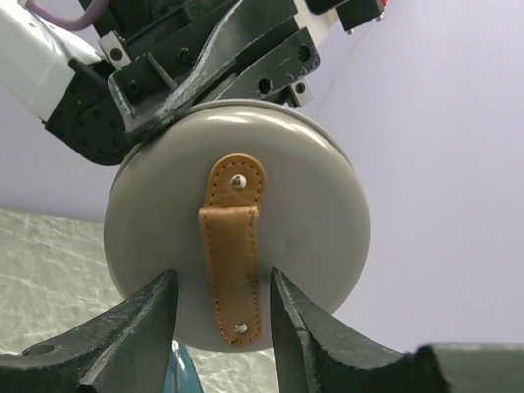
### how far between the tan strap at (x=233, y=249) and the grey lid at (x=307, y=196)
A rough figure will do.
The actual distance between the tan strap and the grey lid is close to 3 centimetres.

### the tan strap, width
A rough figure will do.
From the image, the width of the tan strap is estimated at 2 centimetres.

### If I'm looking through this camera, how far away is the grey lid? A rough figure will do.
The range from the camera to the grey lid is 13 centimetres.

